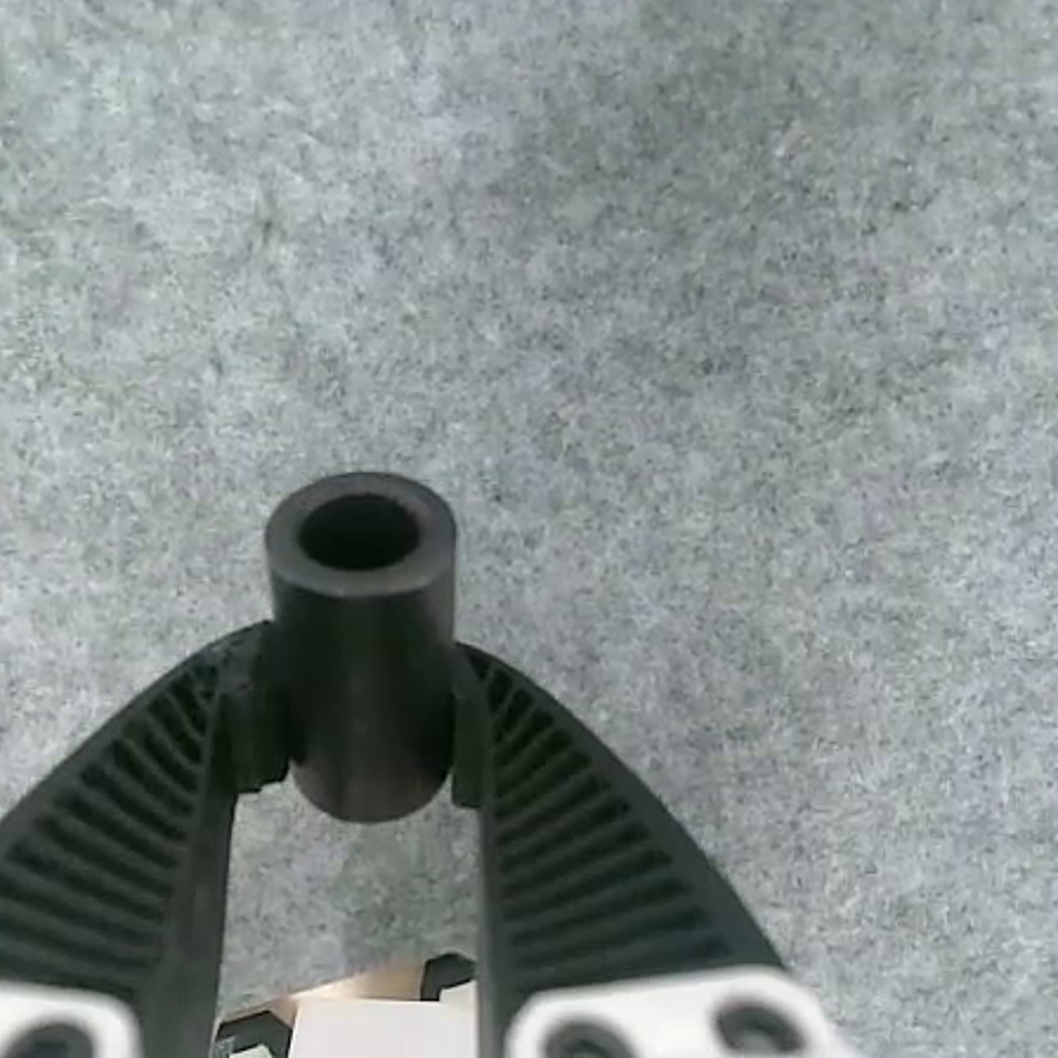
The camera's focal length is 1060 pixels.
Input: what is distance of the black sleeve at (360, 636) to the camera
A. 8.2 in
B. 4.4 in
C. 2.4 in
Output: B
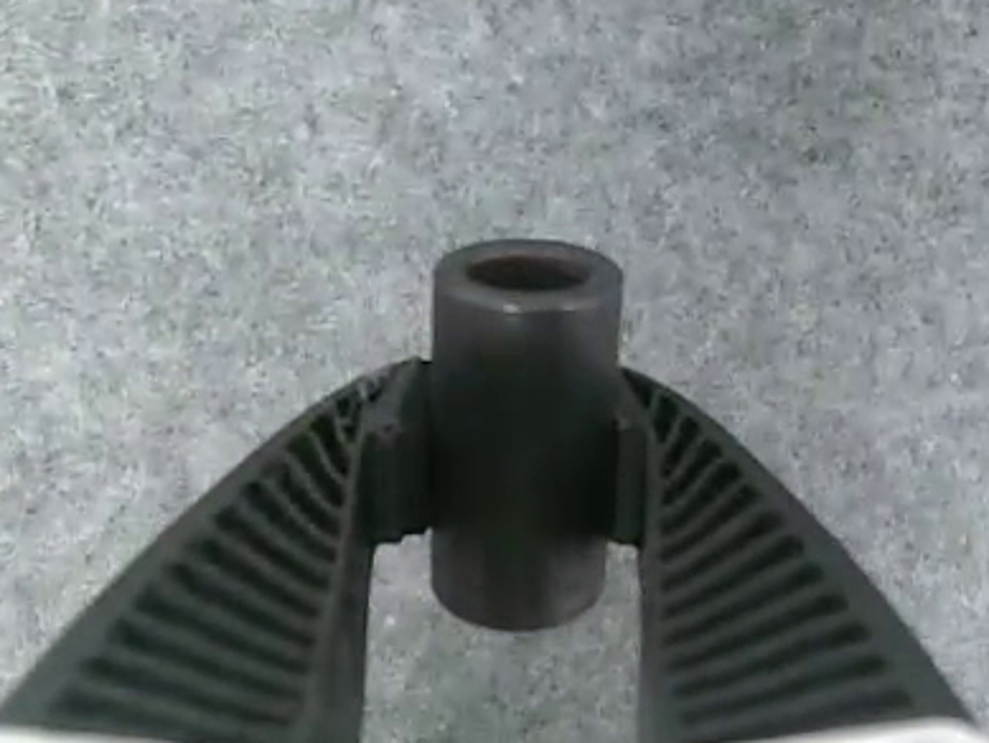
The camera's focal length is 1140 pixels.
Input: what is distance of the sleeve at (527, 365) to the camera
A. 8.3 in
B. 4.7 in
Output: B
